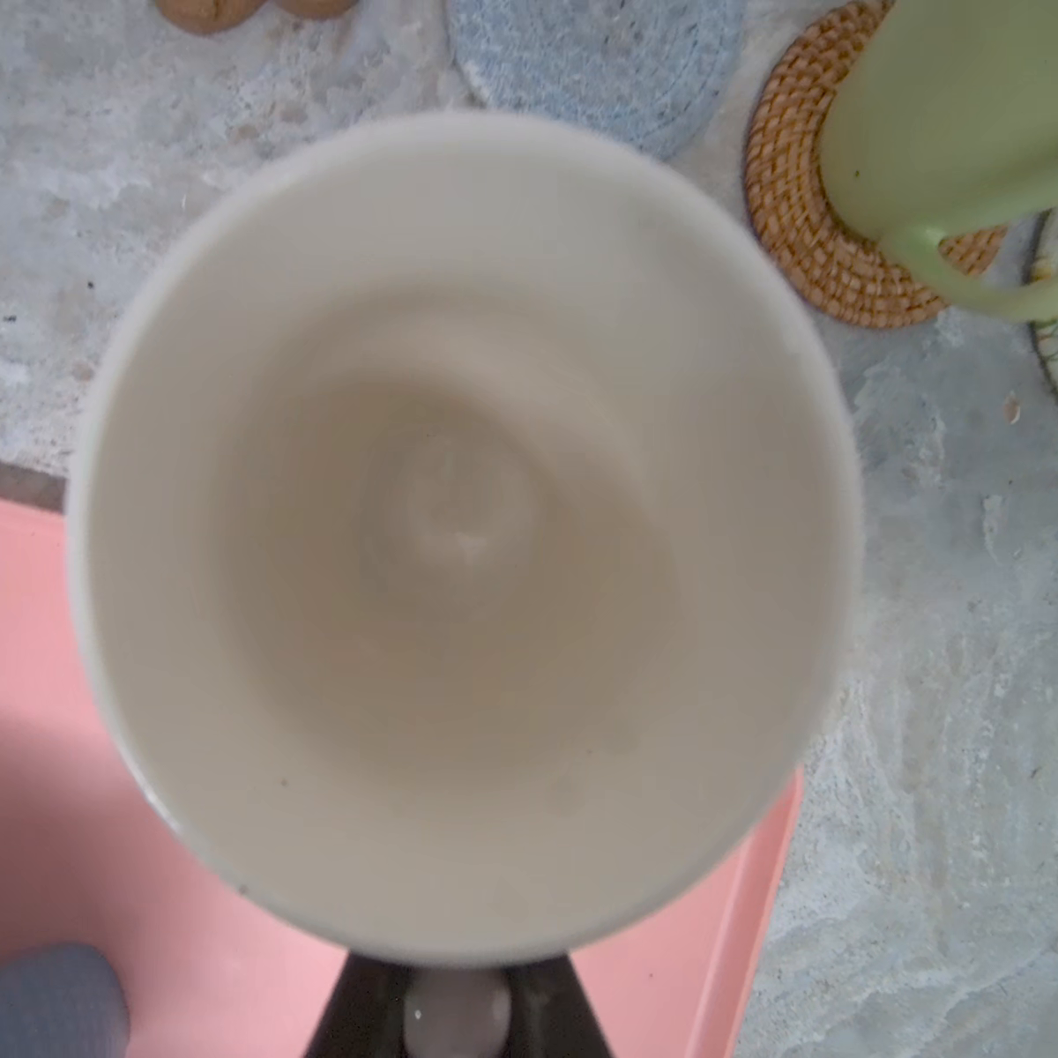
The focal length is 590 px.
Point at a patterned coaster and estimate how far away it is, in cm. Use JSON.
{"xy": [622, 68], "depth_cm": 20.7}
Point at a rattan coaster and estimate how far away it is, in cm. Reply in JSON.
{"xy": [839, 273], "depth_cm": 22.1}
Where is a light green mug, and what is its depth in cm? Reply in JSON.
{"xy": [1004, 104], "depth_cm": 14.7}
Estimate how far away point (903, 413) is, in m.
0.234
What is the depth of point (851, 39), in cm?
21.4
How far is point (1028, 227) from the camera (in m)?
0.231
